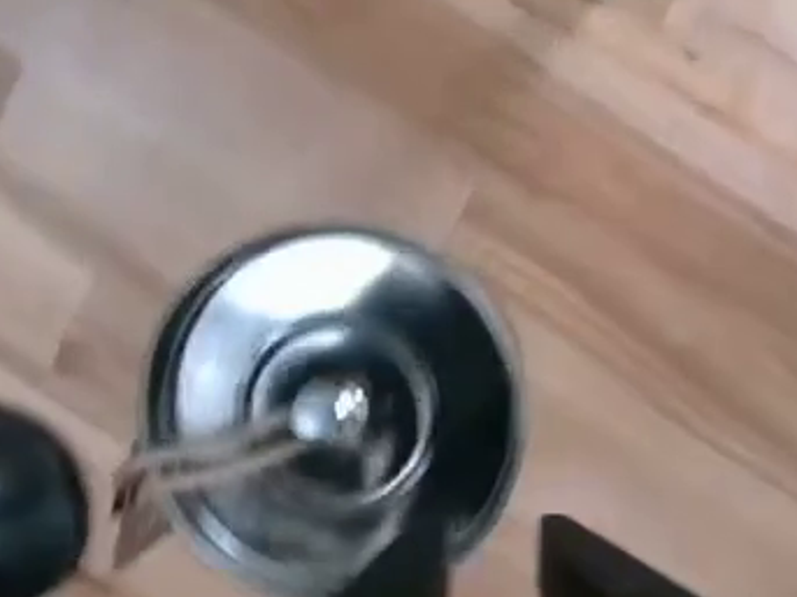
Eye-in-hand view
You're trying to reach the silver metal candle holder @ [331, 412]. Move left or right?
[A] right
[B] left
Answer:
B
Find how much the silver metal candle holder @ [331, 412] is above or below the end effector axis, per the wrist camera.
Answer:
Up: 1 mm
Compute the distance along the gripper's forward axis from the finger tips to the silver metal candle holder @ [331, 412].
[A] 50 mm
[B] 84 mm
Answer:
A
